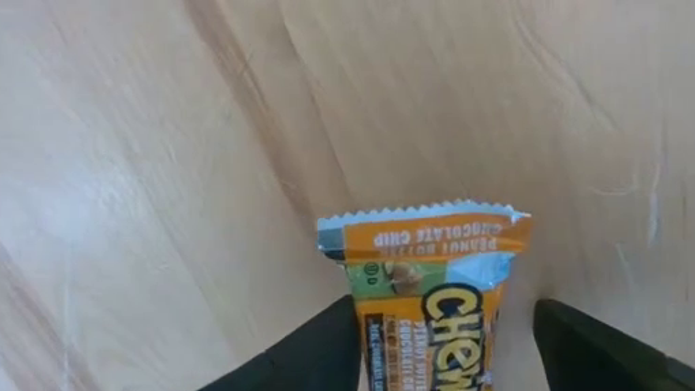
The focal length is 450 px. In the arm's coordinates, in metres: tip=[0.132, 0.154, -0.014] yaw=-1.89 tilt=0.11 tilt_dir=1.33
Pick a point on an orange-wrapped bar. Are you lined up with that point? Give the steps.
Orange-wrapped bar: pixel (429, 274)
Going straight down, the gripper lands at: (458, 321)
Gap right in the image: about -0.006 m
Gap up in the image: about 0.021 m
Image right, in the arm's axes = (cos(yaw), sin(yaw)) = (cos(-1.89), sin(-1.89)) = (-0.314, -0.949)
Image up, in the arm's axes = (-sin(yaw), cos(yaw)) = (0.949, -0.314)
Move = gap right * image right + gap up * image up = -0.006 * (-0.314, -0.949) + 0.021 * (0.949, -0.314) = (0.022, -0.001) m
New position = tip + move = (0.132, 0.154) + (0.022, -0.001) = (0.154, 0.153) m
Length of the move = sqrt(0.022^2 + (-0.001)^2) = 0.022 m
Lined up (within 0.02 m)? 0.022 >= 0.02, so no
